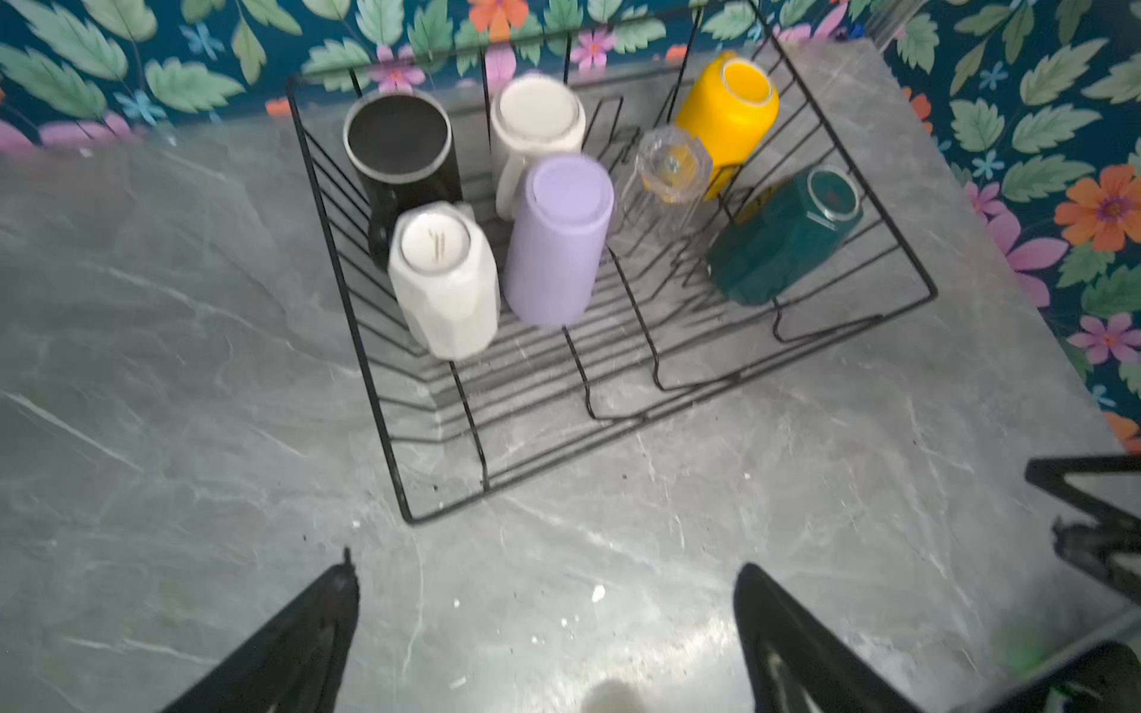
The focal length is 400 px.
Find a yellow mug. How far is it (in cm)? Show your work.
Location: (731, 110)
Endpoints: (687, 98), (754, 149)
Span in pixels = sqrt((754 - 687)**2 + (149 - 98)**2) = 84 px
Actual span ~ 7.6 cm
Depth = focal length * actual span / span in pixels = 400 * 7.6 / 84 = 36.2 cm
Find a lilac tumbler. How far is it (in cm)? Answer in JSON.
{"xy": [556, 246], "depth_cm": 26.7}
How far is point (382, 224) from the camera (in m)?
0.297
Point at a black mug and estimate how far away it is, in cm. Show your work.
Location: (398, 125)
Endpoints: (363, 185), (456, 163)
Span in pixels = sqrt((456 - 363)**2 + (185 - 163)**2) = 96 px
Actual span ~ 7.1 cm
Depth = focal length * actual span / span in pixels = 400 * 7.1 / 96 = 29.6 cm
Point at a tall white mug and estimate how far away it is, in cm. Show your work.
Location: (536, 107)
Endpoints: (491, 147), (581, 145)
Span in pixels = sqrt((581 - 491)**2 + (147 - 145)**2) = 90 px
Actual span ~ 7.6 cm
Depth = focal length * actual span / span in pixels = 400 * 7.6 / 90 = 33.8 cm
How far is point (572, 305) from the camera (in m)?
0.343
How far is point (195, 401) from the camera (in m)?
0.347
